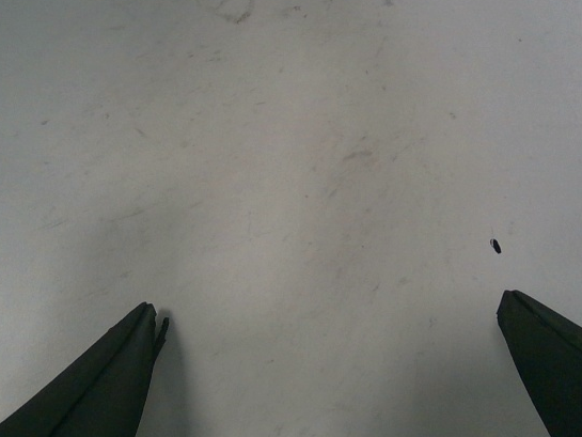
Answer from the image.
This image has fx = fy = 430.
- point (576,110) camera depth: 15.2 centimetres
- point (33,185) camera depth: 10.3 centimetres
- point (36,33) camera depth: 11.5 centimetres
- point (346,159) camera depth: 12.4 centimetres
